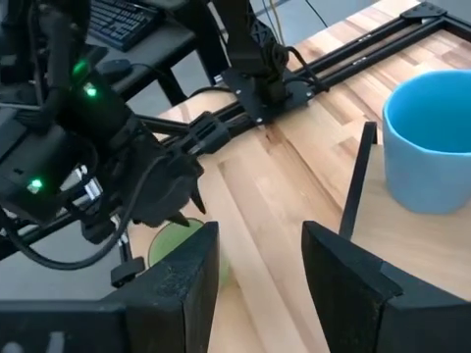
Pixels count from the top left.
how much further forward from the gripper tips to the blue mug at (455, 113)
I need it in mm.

172 millimetres in the pointing direction.

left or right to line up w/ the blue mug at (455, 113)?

It's right for the blue mug at (455, 113).

